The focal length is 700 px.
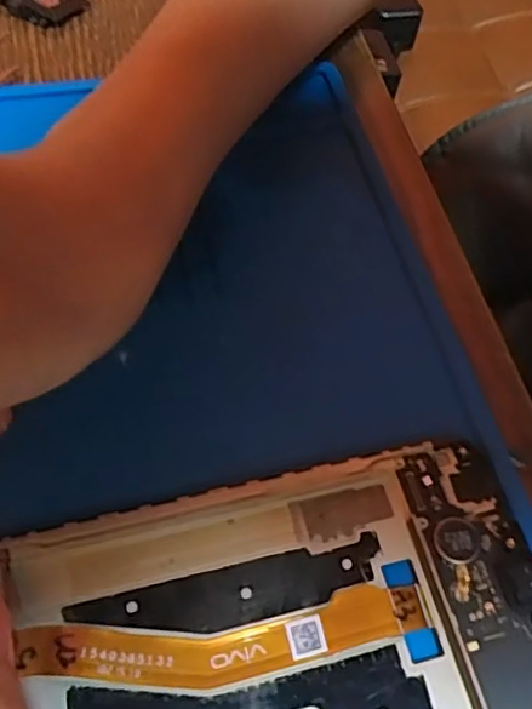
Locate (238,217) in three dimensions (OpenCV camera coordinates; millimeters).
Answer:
(-8, -41, 205)

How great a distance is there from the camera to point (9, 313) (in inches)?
4.70

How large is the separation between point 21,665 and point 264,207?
134mm

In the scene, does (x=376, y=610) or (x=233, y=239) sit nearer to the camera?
(x=376, y=610)

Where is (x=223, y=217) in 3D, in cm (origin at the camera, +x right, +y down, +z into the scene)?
(-1.2, -4.0, 20.3)

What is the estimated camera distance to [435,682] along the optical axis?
0.14 meters

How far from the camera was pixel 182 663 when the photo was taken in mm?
139

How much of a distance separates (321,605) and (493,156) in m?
0.47

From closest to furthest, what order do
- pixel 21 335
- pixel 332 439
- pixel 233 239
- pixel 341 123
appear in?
pixel 21 335
pixel 332 439
pixel 233 239
pixel 341 123

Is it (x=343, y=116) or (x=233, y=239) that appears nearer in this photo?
(x=233, y=239)

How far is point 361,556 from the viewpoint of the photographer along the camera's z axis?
0.15 m

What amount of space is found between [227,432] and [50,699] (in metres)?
0.07

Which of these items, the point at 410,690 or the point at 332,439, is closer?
the point at 410,690

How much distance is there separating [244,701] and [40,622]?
4.3 cm

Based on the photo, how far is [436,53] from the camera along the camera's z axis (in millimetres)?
822

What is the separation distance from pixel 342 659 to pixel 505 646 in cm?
3.3

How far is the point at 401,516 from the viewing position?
6.12 inches

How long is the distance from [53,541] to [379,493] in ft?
0.23

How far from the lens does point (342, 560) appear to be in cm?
15.1

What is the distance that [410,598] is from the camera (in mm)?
146

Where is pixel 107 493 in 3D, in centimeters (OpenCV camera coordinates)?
(-3.6, 3.1, 16.1)

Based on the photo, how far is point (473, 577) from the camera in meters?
0.15

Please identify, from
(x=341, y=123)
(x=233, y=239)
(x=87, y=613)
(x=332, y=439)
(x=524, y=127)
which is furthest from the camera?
(x=524, y=127)
